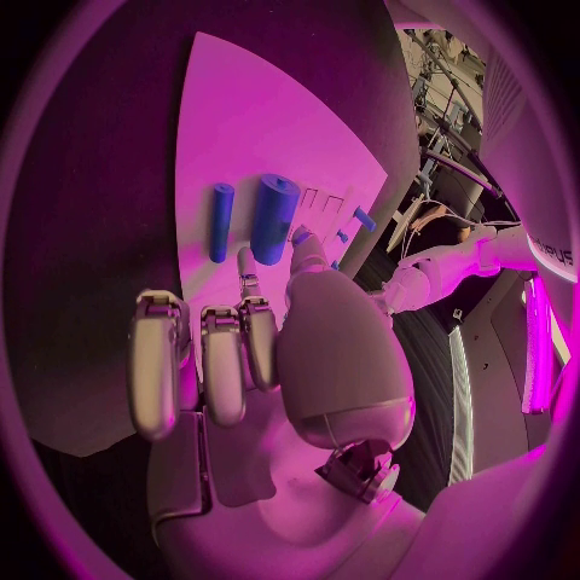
Depth reading at the blue cylinder at column 274, row 218? (in centimetres) No need to be exact. Answer in JSON.
Answer:
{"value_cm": 12}
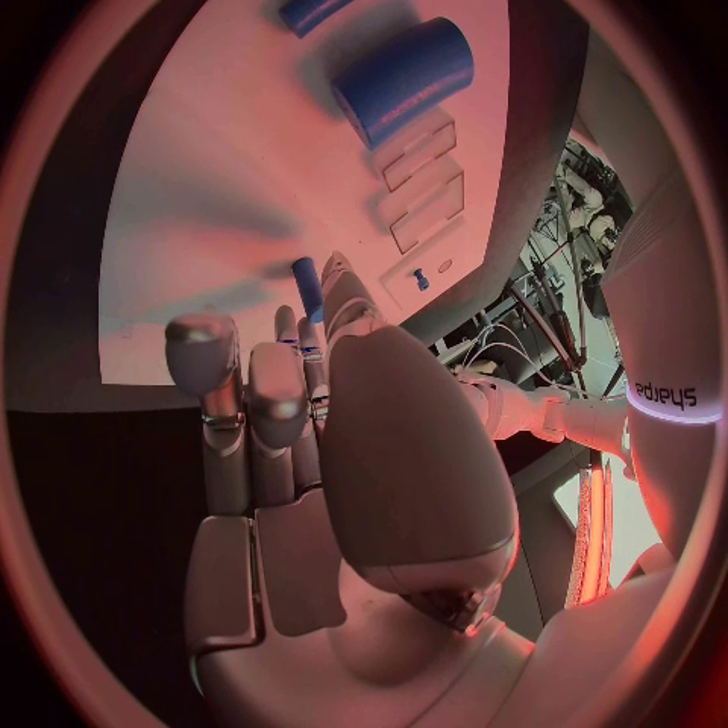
Depth reading at the spot at pixel column 429, row 255? (in centimetres) No need to be exact. Answer in JSON.
Answer:
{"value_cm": 21}
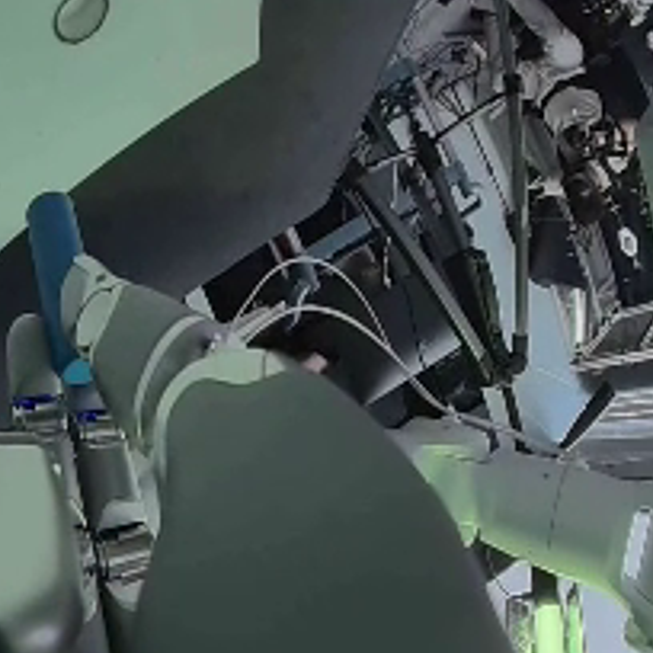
Depth reading at the spot at pixel column 24, row 49? (in centimetres) No need to be exact. Answer in JSON.
Answer:
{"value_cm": 12}
